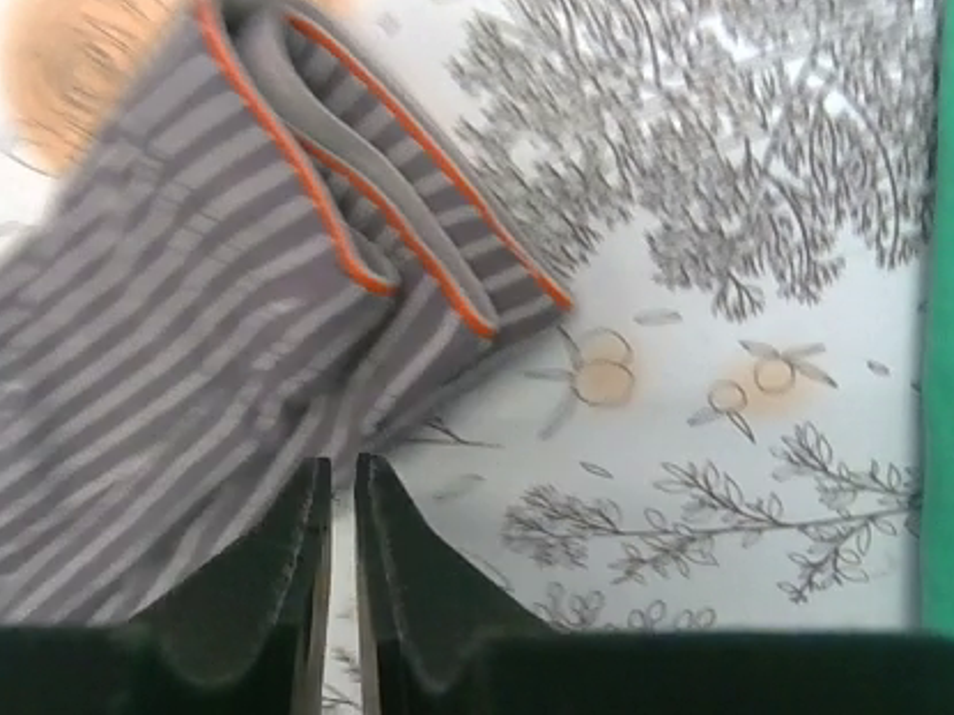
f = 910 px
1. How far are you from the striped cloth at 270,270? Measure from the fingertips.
4.1 centimeters.
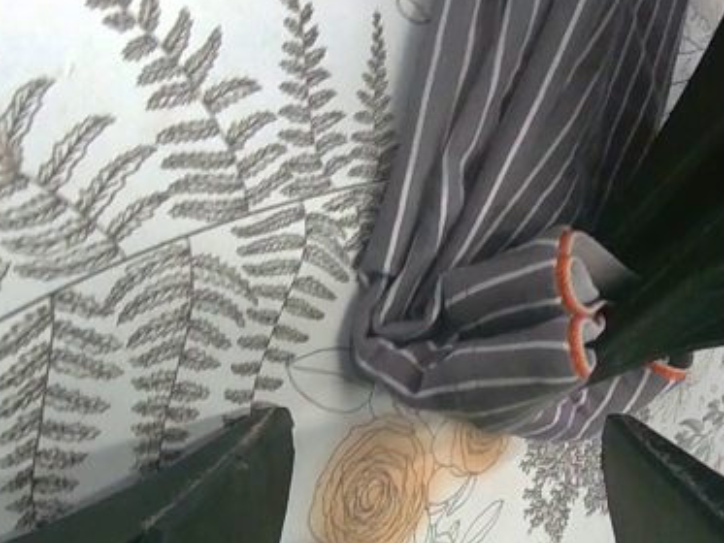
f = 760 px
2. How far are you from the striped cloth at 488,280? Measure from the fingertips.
3.5 centimeters.
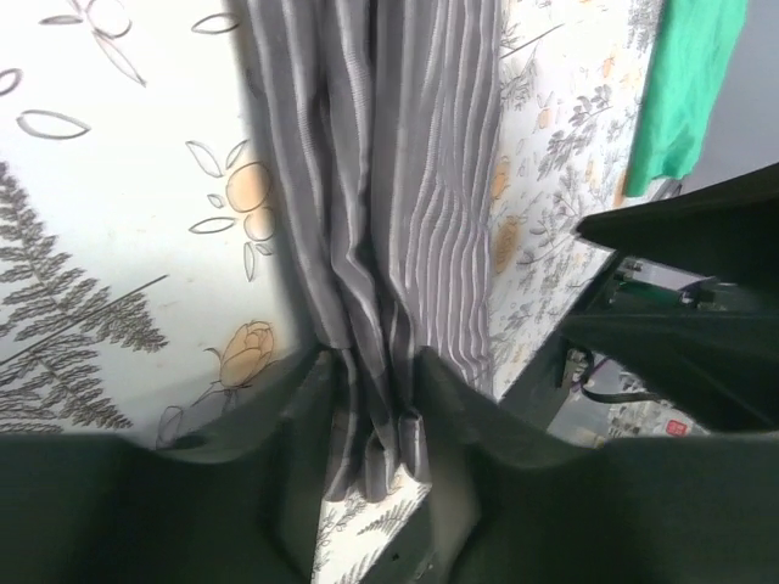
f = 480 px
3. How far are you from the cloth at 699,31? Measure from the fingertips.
39.6 centimeters.
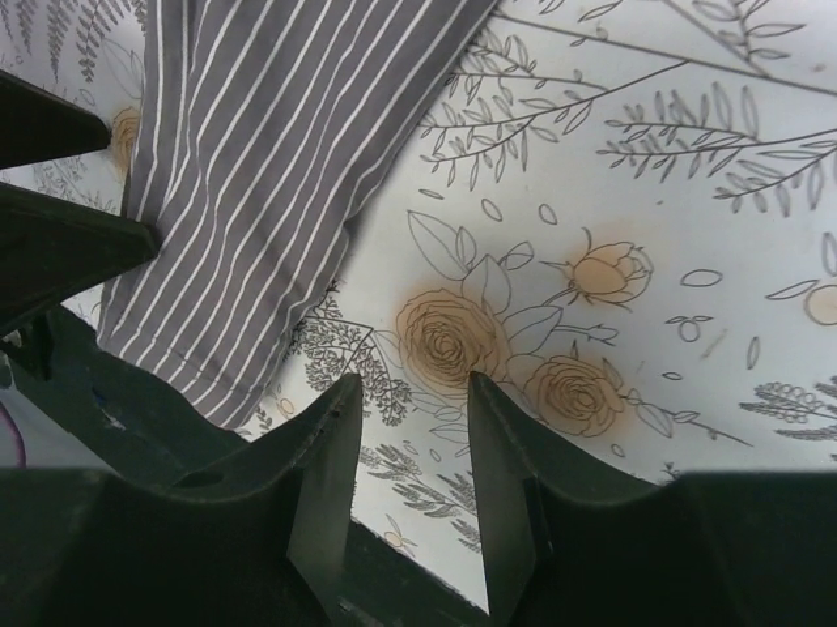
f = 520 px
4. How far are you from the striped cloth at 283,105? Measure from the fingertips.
8.7 centimeters.
